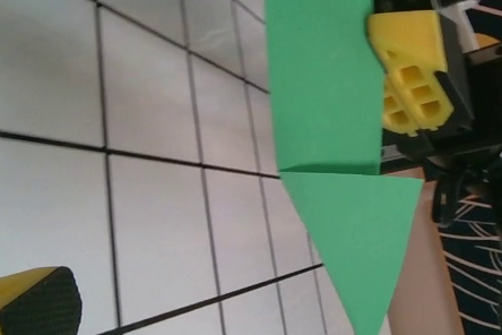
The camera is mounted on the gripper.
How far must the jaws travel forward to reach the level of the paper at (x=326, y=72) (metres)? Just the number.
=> 0.09
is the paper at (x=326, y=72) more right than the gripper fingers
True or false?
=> True
